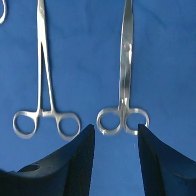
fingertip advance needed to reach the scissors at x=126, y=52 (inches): 2.9
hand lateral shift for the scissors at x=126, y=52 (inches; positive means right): 0.3
